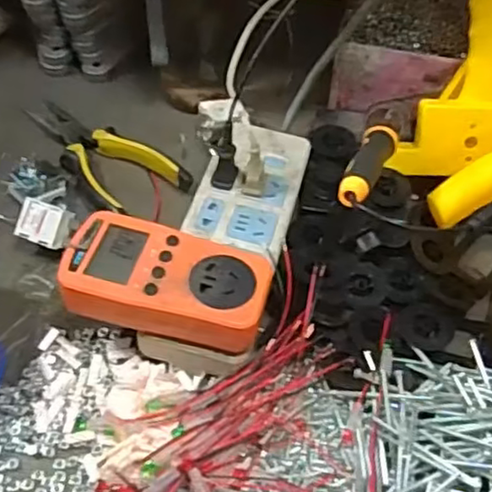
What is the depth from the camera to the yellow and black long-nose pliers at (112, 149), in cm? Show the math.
Opposite edges: (27, 113), (192, 188)
Real size across the line of sight ≈ 15.8 cm
Apparent size = sqrt((192 - 27)^2 + (188 - 113)^2) = 181 px
Focal length ≈ 650 px
Distance = focal length * real size / apparent size = 650 * 15.8 / 181 = 56.7 cm
